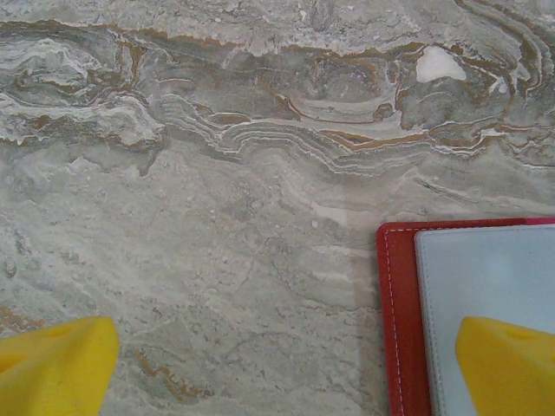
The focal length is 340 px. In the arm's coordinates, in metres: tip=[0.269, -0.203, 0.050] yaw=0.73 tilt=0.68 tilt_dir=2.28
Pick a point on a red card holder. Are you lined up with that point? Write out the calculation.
Red card holder: pixel (403, 331)
Spot straight below the gripper: (284, 324)
Offset right in the image ≈ 0.043 m
Offset up in the image ≈ -0.002 m
Image right, in the arm's axes = (cos(yaw), sin(yaw)) = (cos(0.73), sin(0.73)) = (0.745, 0.667)
Image up, in the arm's axes = (-sin(yaw), cos(yaw)) = (-0.667, 0.745)
Move = offset right × image right + offset up × image up = 0.043 × (0.745, 0.667) + (-0.002) × (-0.667, 0.745) = (0.033, 0.027) m
Goal = tip + move = (0.269, -0.203) + (0.033, 0.027) = (0.302, -0.176) m
Distance to move = √(0.033² + 0.027²) = 0.043 m
Lined up (within 0.02 m)? 0.043 ≥ 0.02, so no
